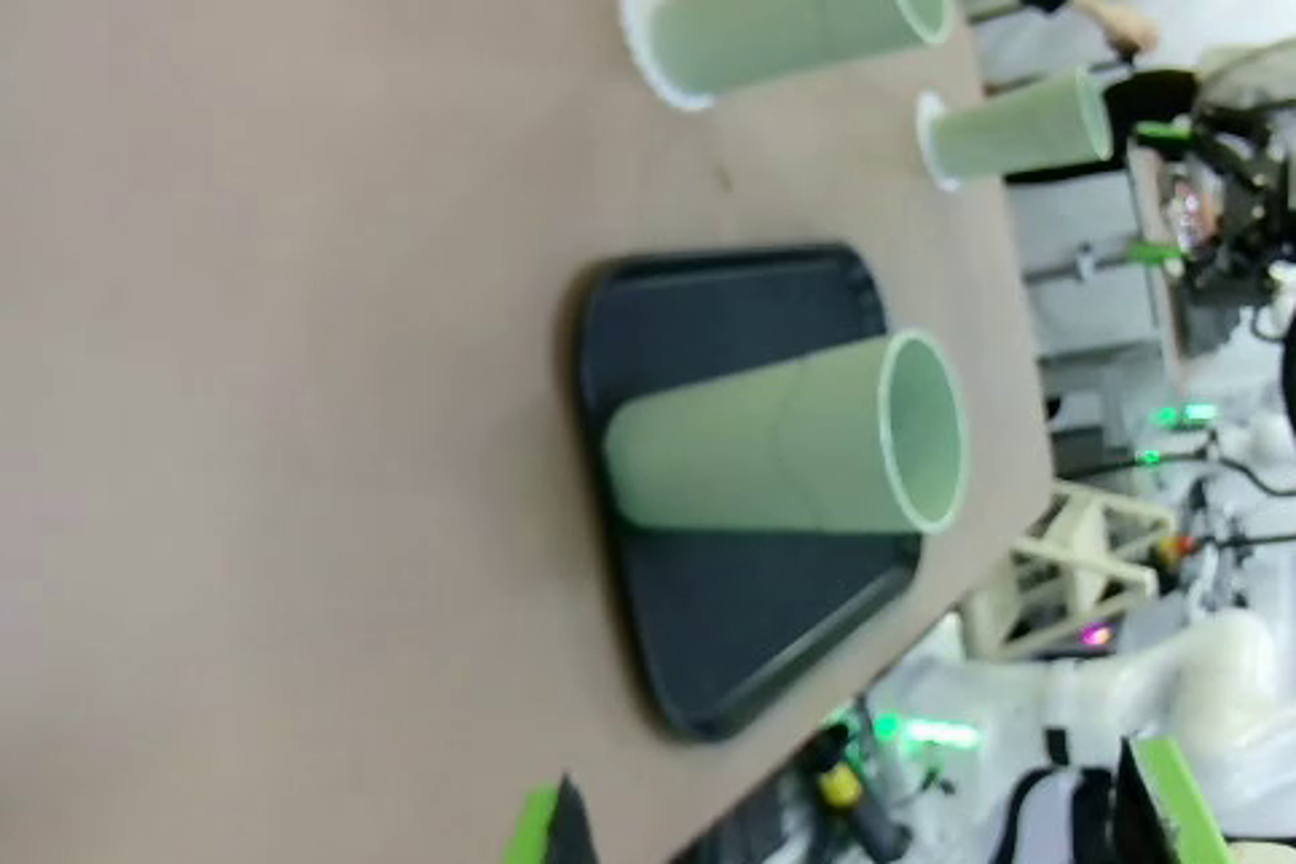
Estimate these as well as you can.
Across, is the mint-green cup located at [835, 441] bigger than 10 cm? No
real length of the mint-green cup located at [835, 441]? 17.1 cm
I'd like the distance from the camera to the mint-green cup located at [835, 441]. 39.3 cm
